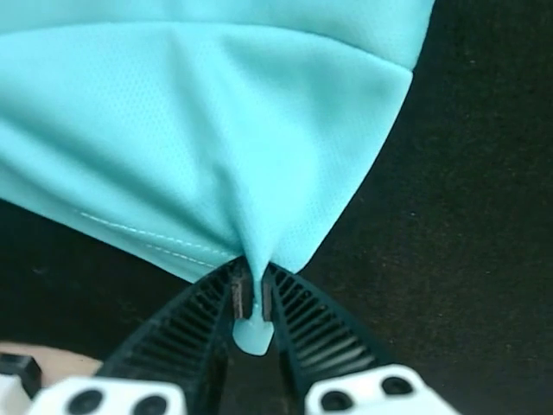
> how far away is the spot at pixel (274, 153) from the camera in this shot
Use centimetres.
Around 13.6 centimetres
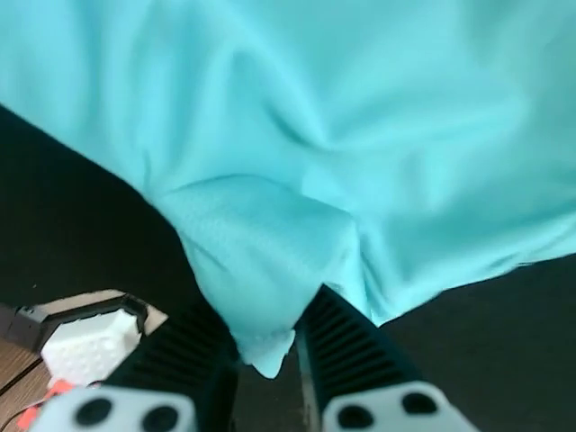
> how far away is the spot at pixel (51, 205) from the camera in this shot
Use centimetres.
Around 19.6 centimetres
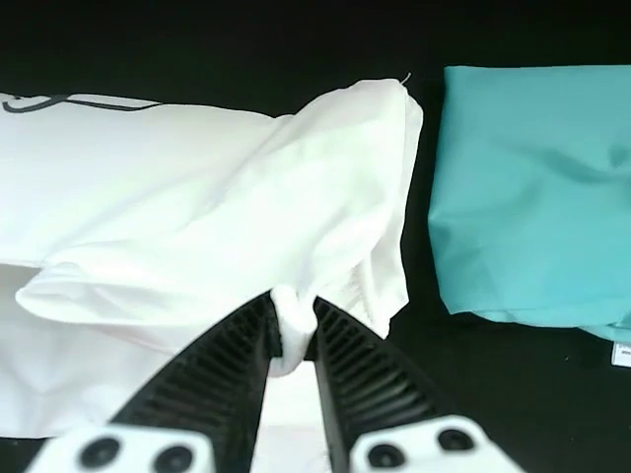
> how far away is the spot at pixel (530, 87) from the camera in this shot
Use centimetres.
Around 23.4 centimetres
